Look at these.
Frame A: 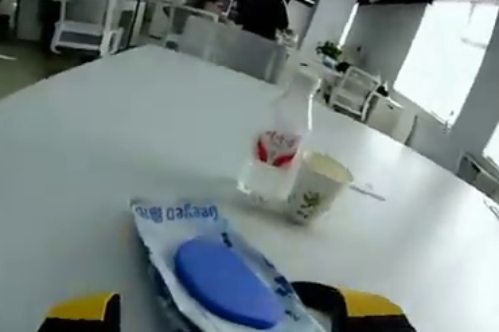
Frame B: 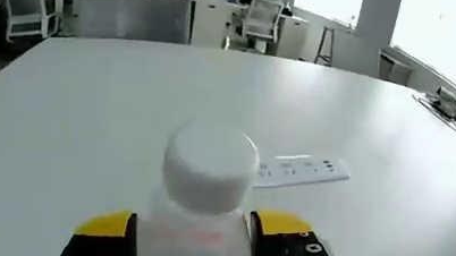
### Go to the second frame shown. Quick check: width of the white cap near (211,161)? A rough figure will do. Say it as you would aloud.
three centimetres

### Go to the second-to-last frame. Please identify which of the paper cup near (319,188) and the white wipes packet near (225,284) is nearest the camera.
the white wipes packet

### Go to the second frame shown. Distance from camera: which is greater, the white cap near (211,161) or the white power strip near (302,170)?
the white power strip

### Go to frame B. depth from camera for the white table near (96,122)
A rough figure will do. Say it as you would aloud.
thirty-six centimetres

